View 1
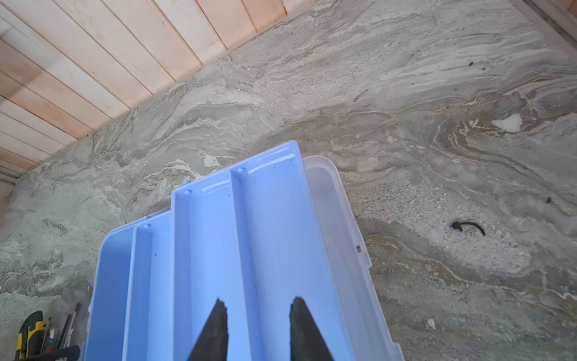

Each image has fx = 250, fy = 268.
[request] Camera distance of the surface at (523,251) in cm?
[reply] About 24.1 cm
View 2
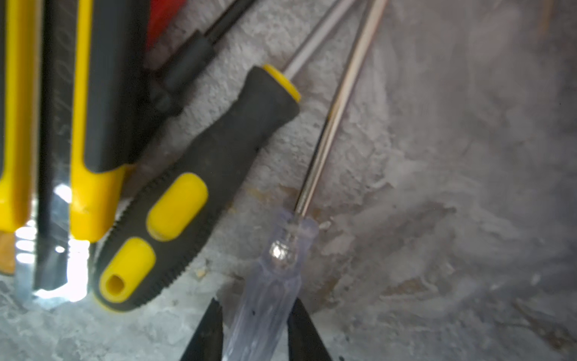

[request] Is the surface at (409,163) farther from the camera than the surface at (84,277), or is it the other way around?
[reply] The surface at (409,163)
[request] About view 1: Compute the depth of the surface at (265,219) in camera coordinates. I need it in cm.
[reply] About 22.1 cm
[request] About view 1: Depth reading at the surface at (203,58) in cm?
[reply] About 51.7 cm
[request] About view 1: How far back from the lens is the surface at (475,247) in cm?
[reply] About 25.2 cm
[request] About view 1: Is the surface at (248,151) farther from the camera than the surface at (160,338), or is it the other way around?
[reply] The surface at (248,151)
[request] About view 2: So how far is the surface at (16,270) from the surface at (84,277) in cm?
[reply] About 1.8 cm
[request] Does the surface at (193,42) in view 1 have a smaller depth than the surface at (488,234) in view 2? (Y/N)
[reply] N
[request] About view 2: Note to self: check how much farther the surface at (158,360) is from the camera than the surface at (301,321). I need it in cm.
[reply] About 2.2 cm
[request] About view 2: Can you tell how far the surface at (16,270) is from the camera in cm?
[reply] About 6.1 cm
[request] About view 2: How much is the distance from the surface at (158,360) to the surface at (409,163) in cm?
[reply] About 12.3 cm
